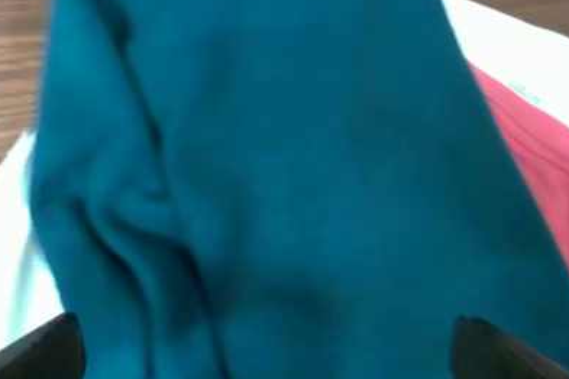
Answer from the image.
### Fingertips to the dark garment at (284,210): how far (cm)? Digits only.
6.7

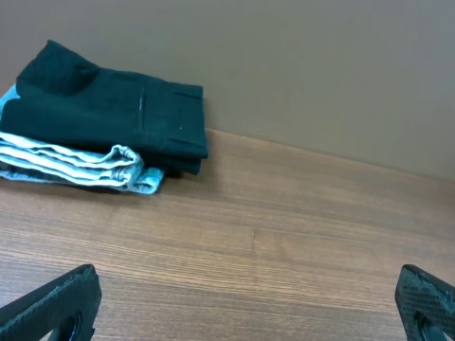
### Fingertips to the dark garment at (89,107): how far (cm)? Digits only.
40.4

